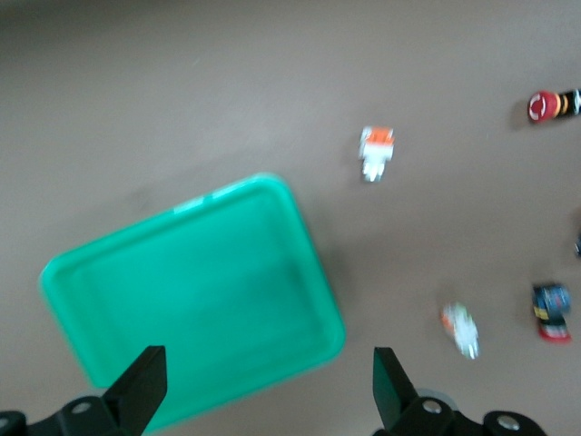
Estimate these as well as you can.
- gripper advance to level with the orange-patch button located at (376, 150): 0.30 m
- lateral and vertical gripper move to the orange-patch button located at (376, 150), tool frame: 0.12 m right, 0.13 m up
